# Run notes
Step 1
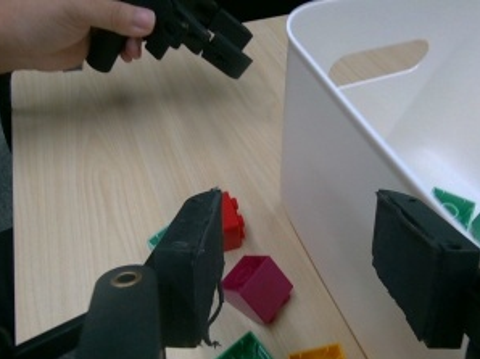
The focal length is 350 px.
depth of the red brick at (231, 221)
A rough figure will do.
24 cm

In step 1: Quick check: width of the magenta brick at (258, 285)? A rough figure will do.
4 cm

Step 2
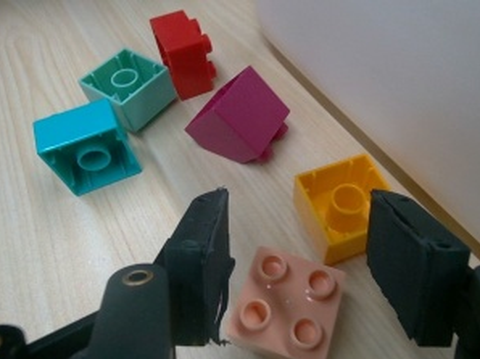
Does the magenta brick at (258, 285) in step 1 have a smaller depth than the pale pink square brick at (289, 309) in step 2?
no

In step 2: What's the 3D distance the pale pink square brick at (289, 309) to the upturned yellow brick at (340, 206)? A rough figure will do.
5 cm

